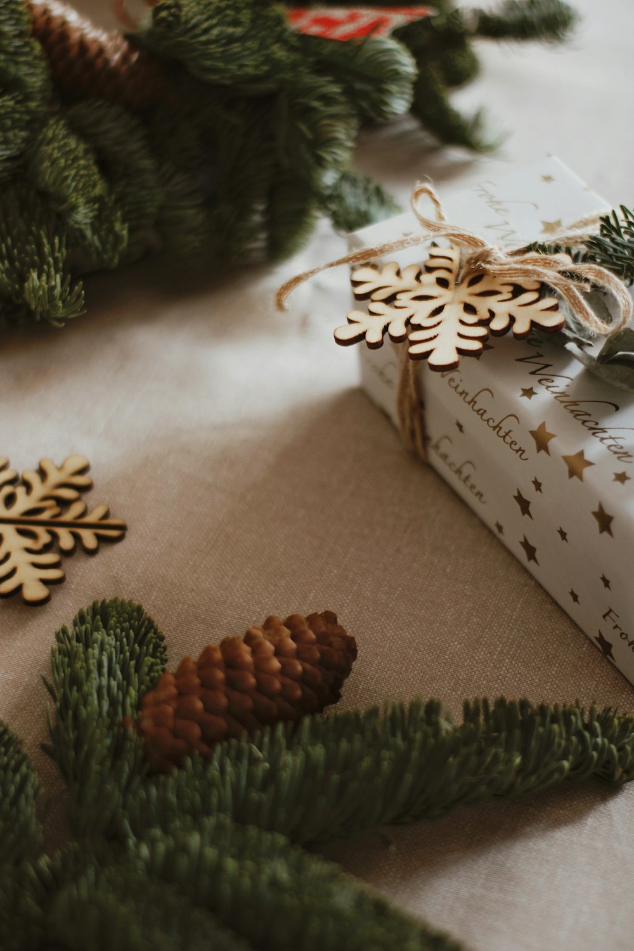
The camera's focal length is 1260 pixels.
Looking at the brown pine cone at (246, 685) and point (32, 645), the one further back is point (32, 645).
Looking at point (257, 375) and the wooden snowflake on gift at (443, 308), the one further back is point (257, 375).
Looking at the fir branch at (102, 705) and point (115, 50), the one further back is point (115, 50).
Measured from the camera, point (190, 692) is 39 centimetres away.
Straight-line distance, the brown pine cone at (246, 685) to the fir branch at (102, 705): 5 centimetres.
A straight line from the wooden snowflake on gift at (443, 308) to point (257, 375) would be 13 centimetres long.
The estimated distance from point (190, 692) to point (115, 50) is 27 centimetres.
